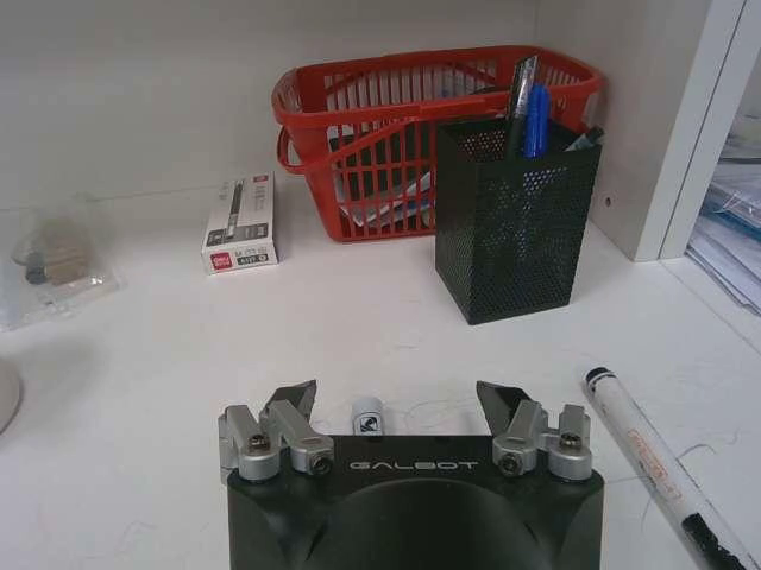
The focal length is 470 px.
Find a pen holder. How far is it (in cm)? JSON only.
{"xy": [514, 220], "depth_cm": 26.7}
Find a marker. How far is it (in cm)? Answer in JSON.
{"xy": [660, 462], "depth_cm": 20.5}
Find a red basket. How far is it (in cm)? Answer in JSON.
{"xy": [403, 131], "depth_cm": 32.4}
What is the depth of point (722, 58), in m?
0.265
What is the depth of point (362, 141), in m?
0.323
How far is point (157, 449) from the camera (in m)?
0.247
